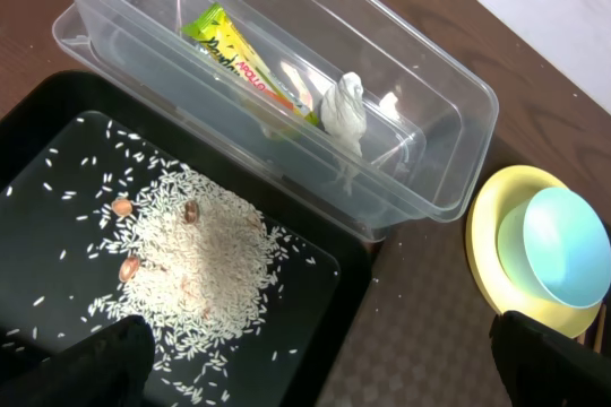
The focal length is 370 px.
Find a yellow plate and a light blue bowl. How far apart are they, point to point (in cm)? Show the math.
Yellow plate: at (516, 182), depth ≈ 42.6 cm
Light blue bowl: at (554, 248), depth ≈ 40.6 cm
Offset in the image plane ≈ 8.1 cm
Depth offset = 42.6 - 40.6 = 2.0 cm
Straight-line distance = √(offset in the image plane² + depth offset²) = √(8.1² + 2.0²) = 8.3 cm
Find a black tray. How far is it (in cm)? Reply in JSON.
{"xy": [11, 271], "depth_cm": 24.7}
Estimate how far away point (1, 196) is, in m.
0.256
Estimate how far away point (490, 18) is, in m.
0.515
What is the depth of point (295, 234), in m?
0.323
